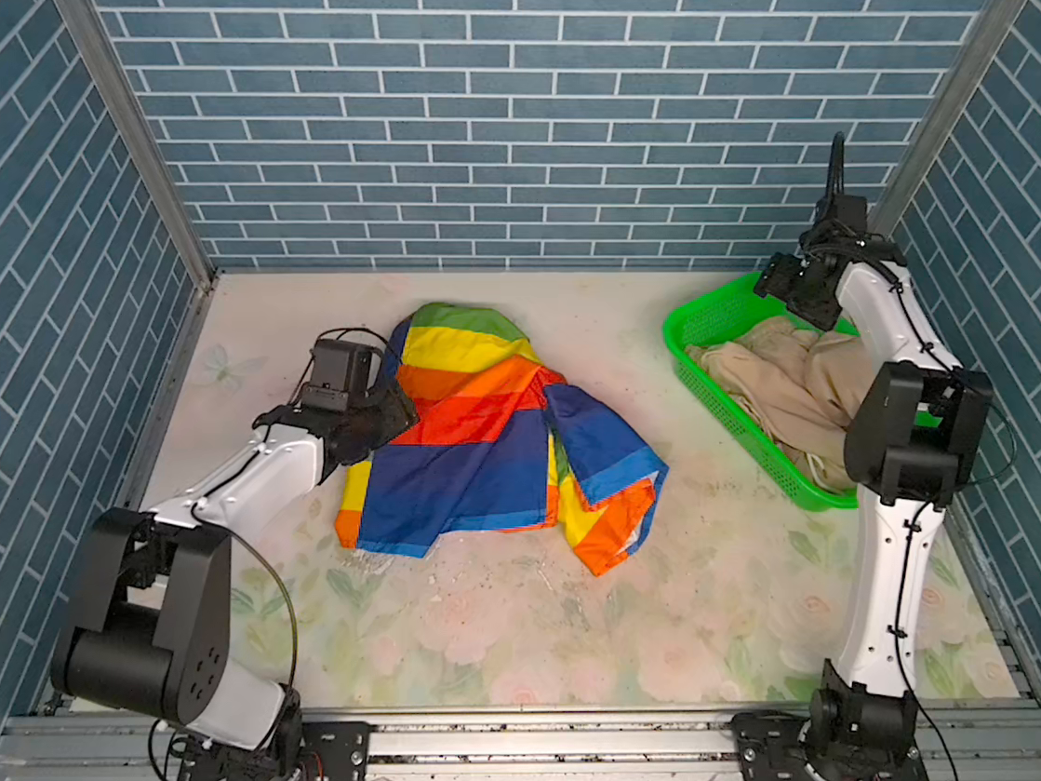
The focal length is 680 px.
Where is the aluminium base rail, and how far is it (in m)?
(473, 763), 0.763 m
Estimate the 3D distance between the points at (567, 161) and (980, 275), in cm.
61.4
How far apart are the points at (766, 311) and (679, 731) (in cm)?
64.5
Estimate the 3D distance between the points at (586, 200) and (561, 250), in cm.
12.2
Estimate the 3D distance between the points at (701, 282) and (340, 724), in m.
0.892
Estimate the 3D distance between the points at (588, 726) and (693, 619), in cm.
18.1
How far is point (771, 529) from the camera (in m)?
0.934
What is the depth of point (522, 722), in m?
0.785
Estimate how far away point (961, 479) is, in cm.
63.3
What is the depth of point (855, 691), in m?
0.664
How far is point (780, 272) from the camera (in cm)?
97.0
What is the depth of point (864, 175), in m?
1.127
